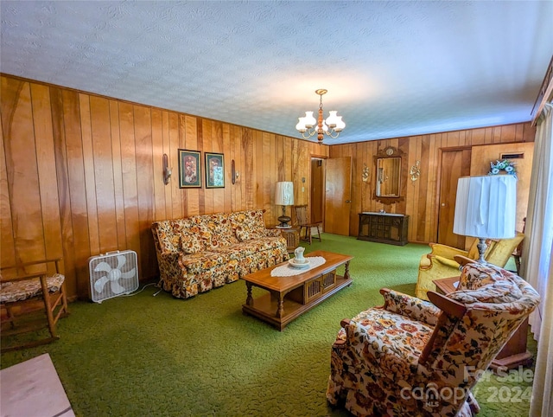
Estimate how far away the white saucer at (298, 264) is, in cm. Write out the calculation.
Endpoints: (288, 263), (309, 264)
Actual size ≈ 24.1 cm
Size in pixels = √((309 − 288)² + (264 − 263)²) = 21 px
Focal length ≈ 260 px
Distance = focal length × actual size ÷ size in pixels = 260 × 24.1 ÷ 21 = 298.4 cm
